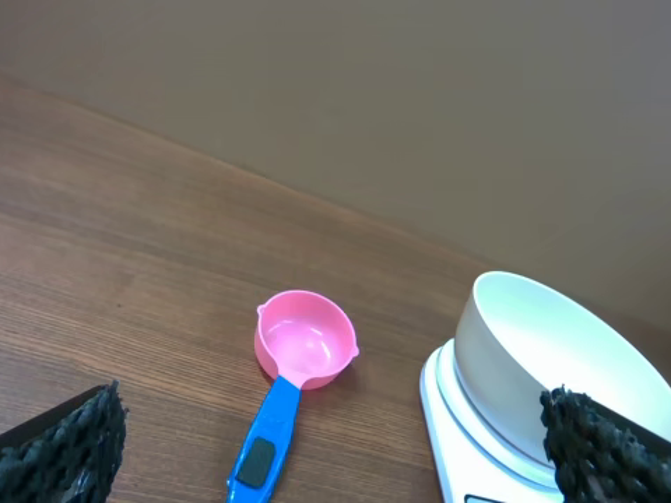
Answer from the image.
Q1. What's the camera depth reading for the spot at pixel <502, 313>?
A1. 39.0 cm

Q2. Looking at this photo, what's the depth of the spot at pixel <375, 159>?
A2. 60.4 cm

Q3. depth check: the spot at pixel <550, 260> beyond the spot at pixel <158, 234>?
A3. yes

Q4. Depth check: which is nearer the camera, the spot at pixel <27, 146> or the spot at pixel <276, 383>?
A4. the spot at pixel <276, 383>

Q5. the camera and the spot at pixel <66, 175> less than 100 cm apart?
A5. yes

